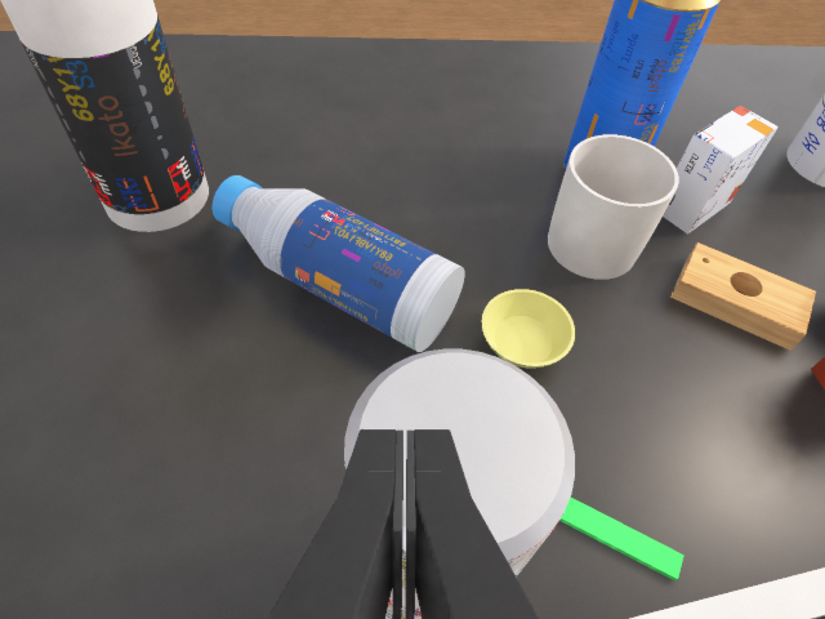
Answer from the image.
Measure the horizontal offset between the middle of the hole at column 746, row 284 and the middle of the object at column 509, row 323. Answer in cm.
13.6

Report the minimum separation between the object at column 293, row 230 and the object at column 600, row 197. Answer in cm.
7.2

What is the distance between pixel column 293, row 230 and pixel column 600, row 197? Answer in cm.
16.3

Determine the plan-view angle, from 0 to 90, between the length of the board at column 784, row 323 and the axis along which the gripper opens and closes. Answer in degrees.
31

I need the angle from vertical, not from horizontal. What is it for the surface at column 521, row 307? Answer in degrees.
32

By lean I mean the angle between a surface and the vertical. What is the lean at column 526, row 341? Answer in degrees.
90

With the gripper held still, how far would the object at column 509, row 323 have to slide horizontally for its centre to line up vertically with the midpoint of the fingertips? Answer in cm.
15.2

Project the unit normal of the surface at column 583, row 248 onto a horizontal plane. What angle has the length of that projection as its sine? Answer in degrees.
88

